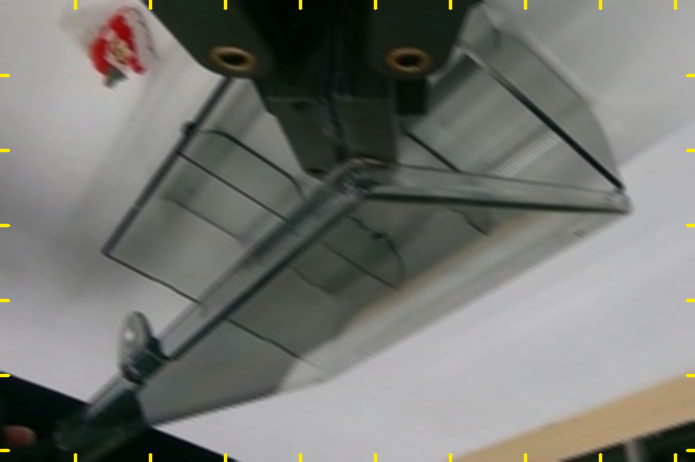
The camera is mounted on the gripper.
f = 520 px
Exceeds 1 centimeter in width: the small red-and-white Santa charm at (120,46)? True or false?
true

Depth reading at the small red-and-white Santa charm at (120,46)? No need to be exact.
about 19 centimeters

